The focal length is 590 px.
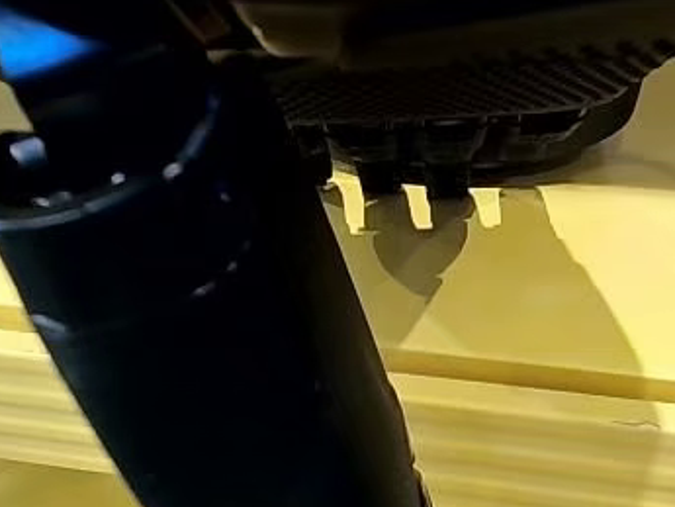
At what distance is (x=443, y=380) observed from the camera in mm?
135

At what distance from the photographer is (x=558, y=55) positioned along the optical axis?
0.215 ft

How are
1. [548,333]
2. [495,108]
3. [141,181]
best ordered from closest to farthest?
[141,181] < [495,108] < [548,333]

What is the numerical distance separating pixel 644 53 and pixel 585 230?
4.79 inches

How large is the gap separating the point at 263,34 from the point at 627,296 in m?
0.13

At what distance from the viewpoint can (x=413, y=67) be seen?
0.07 meters

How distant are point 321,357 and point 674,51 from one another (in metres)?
0.05

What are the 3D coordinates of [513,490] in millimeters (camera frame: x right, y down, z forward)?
(43, 57, 133)

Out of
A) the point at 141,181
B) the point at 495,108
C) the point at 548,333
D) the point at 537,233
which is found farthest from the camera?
the point at 537,233

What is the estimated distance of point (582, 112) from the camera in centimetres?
8.8

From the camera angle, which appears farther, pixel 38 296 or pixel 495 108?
pixel 495 108

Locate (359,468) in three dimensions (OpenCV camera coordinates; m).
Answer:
(0.003, 0.027, 0.071)

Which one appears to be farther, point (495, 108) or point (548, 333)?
point (548, 333)

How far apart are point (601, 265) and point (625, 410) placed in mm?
53

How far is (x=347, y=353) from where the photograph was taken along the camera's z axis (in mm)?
70

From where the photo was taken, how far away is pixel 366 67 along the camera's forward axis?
0.07 m

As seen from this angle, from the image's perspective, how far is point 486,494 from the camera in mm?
135

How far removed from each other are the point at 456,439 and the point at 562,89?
86mm

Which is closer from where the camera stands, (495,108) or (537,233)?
(495,108)

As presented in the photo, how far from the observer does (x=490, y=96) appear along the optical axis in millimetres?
76

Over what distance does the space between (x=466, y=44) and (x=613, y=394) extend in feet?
0.33

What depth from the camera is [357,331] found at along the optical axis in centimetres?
7.2

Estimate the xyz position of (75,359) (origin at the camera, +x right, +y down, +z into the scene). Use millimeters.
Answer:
(-26, 11, 60)
